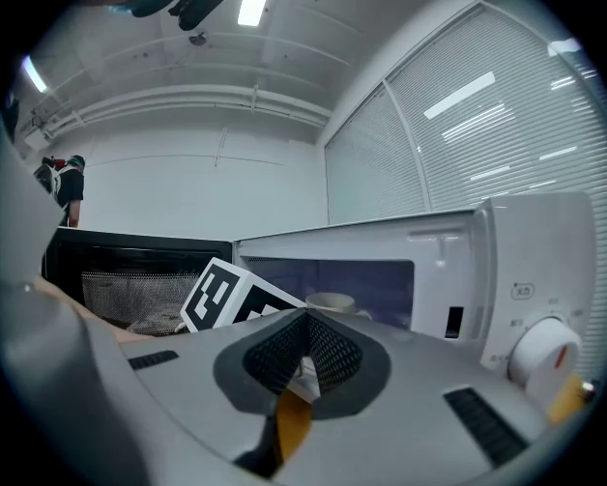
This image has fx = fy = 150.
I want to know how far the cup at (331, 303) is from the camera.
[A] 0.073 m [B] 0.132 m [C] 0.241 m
C
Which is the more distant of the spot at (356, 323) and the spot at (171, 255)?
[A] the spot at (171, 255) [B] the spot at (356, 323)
A
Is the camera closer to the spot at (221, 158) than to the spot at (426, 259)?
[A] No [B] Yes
A
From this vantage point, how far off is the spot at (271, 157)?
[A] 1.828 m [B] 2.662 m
A
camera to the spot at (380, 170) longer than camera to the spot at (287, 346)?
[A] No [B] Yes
B
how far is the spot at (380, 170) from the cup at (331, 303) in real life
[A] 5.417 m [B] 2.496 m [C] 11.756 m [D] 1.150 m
D
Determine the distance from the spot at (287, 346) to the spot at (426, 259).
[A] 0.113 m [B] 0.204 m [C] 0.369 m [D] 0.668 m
A
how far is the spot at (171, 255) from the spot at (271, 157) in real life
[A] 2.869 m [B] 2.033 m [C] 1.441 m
B
